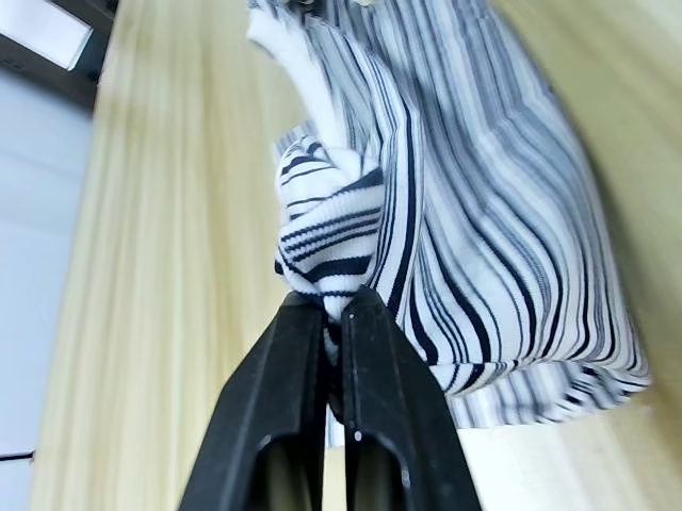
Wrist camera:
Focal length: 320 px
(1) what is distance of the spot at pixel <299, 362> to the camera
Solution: I'd say 6.3cm.
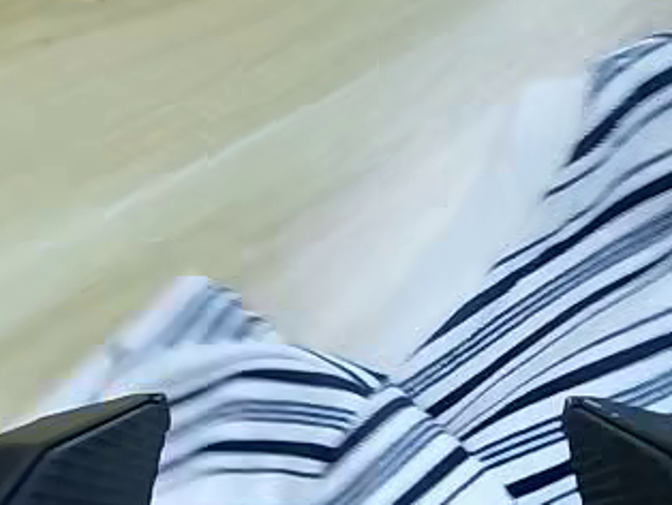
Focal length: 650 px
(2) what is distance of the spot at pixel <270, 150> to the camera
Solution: I'd say 31.1cm.
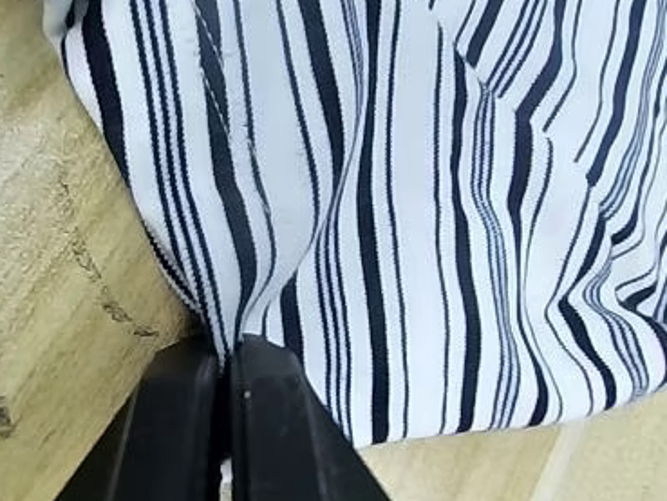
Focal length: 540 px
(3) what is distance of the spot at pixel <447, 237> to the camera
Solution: I'd say 12.0cm.
